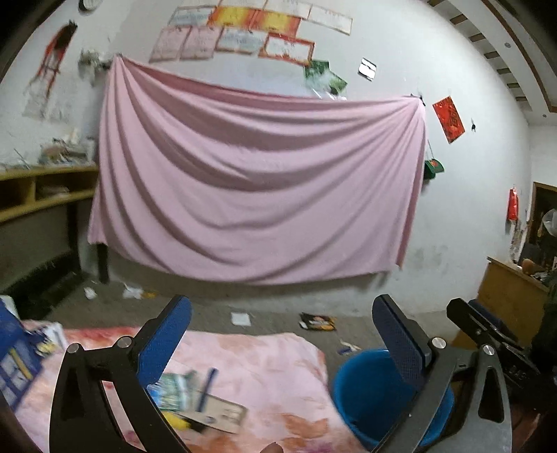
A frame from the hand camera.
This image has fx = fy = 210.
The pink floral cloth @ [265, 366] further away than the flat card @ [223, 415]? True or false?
True.
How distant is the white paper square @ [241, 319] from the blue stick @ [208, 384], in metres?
0.904
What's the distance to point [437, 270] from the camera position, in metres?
1.319
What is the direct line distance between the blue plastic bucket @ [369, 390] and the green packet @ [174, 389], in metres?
0.459
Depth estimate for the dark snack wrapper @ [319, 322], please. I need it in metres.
1.193
